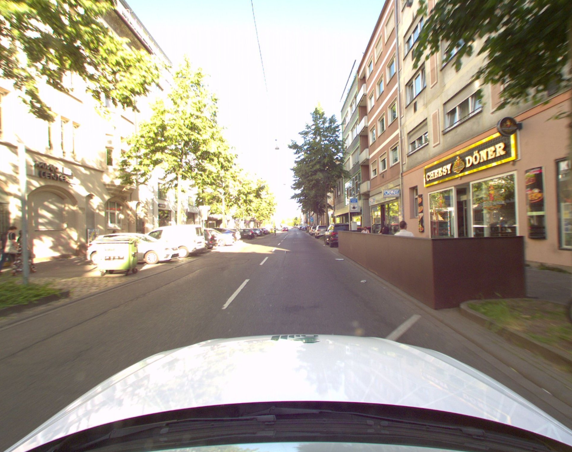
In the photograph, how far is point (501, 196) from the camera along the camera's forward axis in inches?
370

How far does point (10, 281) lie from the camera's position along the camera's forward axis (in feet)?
23.3

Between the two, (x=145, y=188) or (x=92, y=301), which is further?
(x=145, y=188)

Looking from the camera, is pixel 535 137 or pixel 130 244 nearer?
pixel 535 137

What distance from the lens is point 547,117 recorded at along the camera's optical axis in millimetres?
3841

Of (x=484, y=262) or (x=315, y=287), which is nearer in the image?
(x=484, y=262)

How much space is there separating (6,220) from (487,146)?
64.4 feet

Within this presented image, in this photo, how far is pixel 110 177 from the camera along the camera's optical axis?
19.4 metres

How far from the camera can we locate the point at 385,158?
70.5 feet

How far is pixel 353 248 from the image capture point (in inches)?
483

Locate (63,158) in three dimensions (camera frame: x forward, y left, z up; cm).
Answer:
(1621, 1227, 367)

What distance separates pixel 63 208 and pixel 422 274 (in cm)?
1849

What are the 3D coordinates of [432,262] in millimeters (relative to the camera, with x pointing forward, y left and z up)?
(5192, -2652, -656)

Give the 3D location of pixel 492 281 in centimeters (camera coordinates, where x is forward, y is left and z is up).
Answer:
(516, -372, -99)

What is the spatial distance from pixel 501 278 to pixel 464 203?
8.67 meters

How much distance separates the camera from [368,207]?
91.3 ft

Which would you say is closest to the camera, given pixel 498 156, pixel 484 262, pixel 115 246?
pixel 484 262

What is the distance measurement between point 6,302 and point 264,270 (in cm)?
620

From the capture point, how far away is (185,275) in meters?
9.91

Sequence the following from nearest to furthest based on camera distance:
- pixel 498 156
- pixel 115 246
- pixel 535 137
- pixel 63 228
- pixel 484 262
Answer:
pixel 484 262
pixel 535 137
pixel 498 156
pixel 115 246
pixel 63 228

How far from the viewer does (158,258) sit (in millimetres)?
13329

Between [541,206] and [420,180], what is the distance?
7804mm

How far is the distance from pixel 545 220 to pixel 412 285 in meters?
4.74
